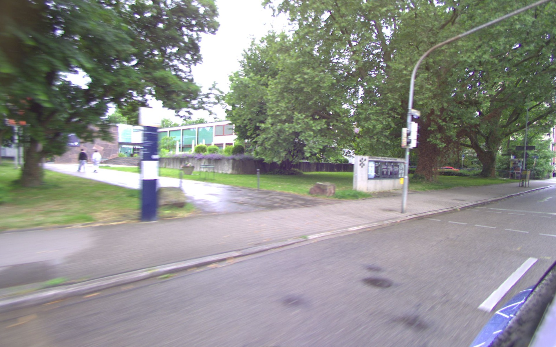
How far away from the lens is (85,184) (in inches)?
502

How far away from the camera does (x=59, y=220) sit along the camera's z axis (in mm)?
5898

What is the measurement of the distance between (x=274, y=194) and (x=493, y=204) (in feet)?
32.8

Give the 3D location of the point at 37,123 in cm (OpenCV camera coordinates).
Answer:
(-858, -164, 1041)

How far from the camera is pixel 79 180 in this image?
14.2m

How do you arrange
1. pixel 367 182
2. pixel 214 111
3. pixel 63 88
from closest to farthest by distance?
pixel 63 88, pixel 214 111, pixel 367 182

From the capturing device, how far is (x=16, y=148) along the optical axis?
32.4 ft

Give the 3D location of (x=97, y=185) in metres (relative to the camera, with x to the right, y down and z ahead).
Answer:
(-7.46, 0.63, 12.09)

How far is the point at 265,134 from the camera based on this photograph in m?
19.2

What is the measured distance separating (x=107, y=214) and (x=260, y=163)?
23677 millimetres

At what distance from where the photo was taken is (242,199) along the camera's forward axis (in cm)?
1087

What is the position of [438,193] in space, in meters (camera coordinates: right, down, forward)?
(9.11, 1.23, 15.95)

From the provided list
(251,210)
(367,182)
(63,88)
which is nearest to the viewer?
(251,210)

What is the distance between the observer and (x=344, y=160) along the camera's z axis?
148ft

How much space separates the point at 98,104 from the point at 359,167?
38.0 feet

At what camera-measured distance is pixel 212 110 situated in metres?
12.9

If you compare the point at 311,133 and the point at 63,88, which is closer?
the point at 63,88

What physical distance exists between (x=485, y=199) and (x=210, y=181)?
15.3m

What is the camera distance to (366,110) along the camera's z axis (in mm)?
17189

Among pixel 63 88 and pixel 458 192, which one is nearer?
pixel 63 88

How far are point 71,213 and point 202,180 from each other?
1240 cm

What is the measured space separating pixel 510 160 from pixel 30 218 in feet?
195

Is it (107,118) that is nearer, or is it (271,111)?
(107,118)
